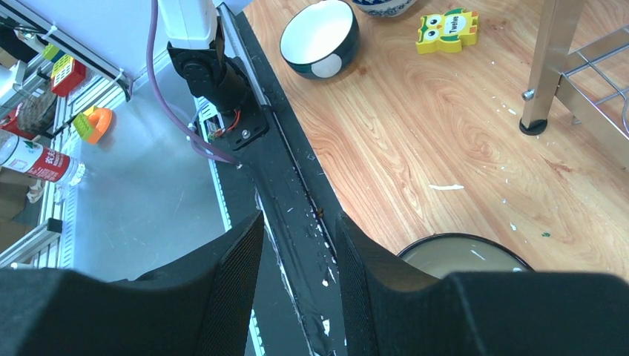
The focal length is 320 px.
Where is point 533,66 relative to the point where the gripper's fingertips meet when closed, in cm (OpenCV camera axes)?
(18.0, -10.6, 9.9)

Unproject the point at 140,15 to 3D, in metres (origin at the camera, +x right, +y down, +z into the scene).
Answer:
(-0.359, -0.336, 0.664)

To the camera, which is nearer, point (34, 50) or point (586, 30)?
point (586, 30)

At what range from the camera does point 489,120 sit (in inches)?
13.44

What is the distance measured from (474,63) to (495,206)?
0.583 feet

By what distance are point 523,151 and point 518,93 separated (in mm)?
69

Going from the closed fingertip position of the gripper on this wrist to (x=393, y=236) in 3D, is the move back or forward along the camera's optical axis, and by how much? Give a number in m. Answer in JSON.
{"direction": "forward", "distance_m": 0.192}

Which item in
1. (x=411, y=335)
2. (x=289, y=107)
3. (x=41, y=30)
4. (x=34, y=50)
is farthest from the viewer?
(x=34, y=50)

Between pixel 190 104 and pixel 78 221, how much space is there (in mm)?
326

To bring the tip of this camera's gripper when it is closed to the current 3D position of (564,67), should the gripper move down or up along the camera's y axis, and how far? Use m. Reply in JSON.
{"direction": "up", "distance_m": 0.107}

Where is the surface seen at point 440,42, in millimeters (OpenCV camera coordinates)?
(160, -165, 391)

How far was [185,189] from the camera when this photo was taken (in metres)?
0.52

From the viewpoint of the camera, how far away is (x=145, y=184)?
0.57 meters

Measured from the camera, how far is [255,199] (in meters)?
0.44

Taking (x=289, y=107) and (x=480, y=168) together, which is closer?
(x=480, y=168)

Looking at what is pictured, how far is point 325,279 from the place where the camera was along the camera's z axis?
1.169 feet

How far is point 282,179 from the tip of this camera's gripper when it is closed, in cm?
29.2

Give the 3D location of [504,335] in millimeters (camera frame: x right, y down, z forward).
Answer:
(18, 15, 30)

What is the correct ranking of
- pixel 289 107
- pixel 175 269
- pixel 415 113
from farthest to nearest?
pixel 289 107 > pixel 415 113 > pixel 175 269

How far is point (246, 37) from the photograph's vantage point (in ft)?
2.08

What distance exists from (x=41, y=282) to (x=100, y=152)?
0.80 meters

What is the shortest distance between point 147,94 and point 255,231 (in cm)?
70.2

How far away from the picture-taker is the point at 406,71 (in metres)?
0.41

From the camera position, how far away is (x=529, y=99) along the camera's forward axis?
0.890 feet

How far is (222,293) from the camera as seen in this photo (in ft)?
0.26

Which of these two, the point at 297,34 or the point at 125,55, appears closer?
the point at 297,34

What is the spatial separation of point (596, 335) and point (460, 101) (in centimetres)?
37.9
